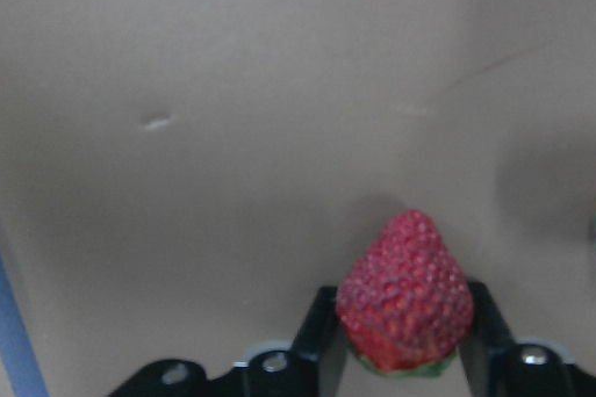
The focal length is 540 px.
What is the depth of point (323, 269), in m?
0.145
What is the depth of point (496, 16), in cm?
11.9
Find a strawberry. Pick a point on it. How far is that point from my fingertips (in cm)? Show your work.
Where the fingertips would meet: at (400, 317), depth ≈ 15.9 cm
Strawberry: at (404, 304), depth ≈ 12.1 cm
Forward = object depth - fingertip depth = 12.1 - 15.9 = -3.8 cm
Right of the fingertips ≈ -0.2 cm
Down from the fingertips ≈ -1.2 cm
Distance = √(forward² + right² + down²) = √((-3.8)² + (-0.2)² + (-1.2)²) = 4.0 cm
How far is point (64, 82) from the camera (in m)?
0.120
